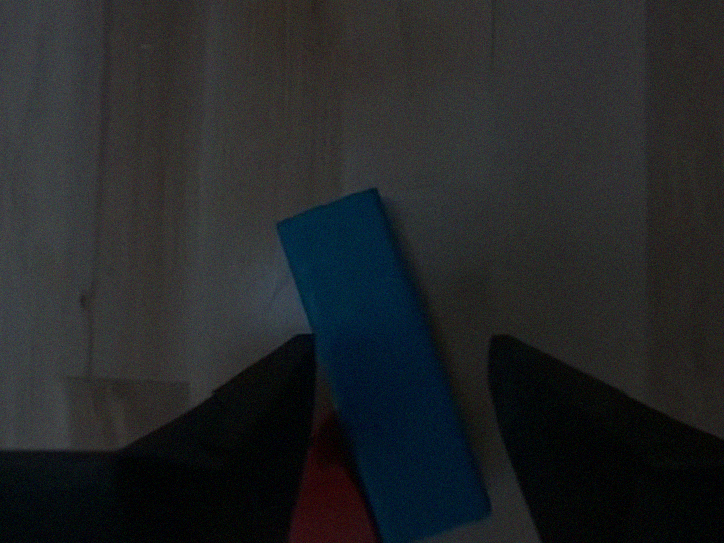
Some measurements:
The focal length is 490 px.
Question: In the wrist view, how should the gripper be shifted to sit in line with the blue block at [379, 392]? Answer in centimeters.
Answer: left 0.5 centimeters, down 1.4 centimeters

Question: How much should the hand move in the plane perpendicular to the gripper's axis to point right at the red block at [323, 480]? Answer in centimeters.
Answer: left 2.0 centimeters, down 3.9 centimeters

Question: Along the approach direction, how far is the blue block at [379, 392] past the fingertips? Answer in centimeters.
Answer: 0.9 centimeters

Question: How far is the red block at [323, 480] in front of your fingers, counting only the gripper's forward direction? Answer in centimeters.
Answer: 0.6 centimeters

